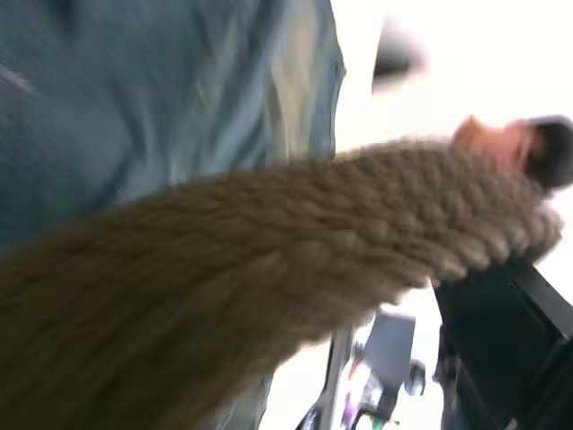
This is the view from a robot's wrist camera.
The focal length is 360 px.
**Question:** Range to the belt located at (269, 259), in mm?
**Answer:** 68

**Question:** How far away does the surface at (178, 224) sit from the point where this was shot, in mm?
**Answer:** 73

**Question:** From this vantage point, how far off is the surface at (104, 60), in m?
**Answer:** 0.120

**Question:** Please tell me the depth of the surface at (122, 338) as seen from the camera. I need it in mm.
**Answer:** 61

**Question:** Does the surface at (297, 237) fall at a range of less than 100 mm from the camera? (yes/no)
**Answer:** yes

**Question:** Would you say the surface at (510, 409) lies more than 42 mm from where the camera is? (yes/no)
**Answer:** yes

